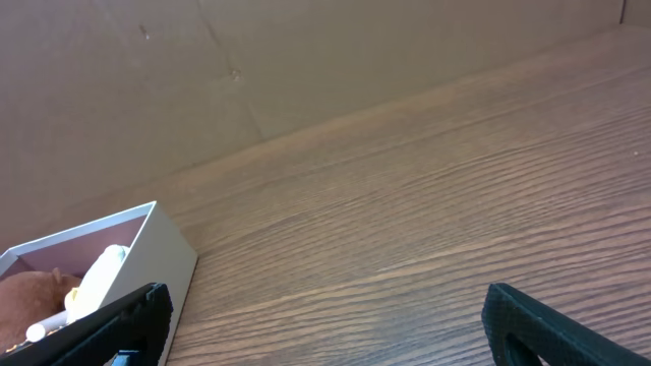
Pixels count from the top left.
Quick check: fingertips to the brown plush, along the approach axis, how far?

18.0 cm.

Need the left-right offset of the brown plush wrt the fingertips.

Left 29.1 cm.

